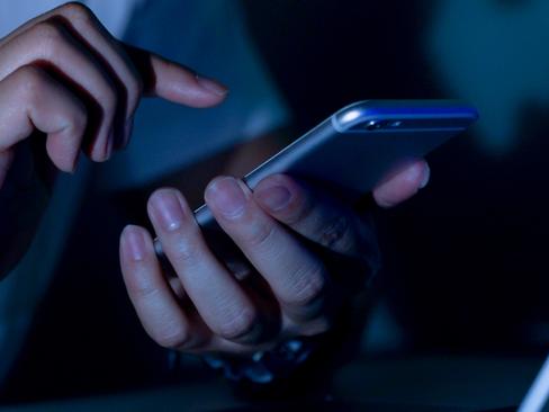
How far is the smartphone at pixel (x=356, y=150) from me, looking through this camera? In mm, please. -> 482 mm
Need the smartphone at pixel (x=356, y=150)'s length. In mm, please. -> 130 mm
